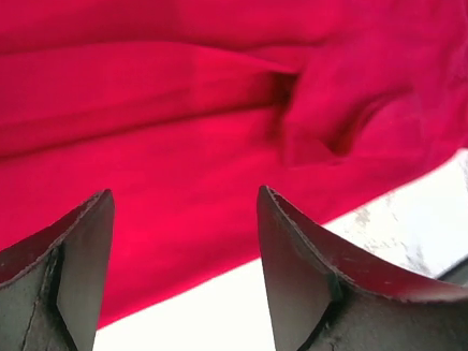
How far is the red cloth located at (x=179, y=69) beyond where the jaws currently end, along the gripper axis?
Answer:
Looks like 9.5 centimetres.
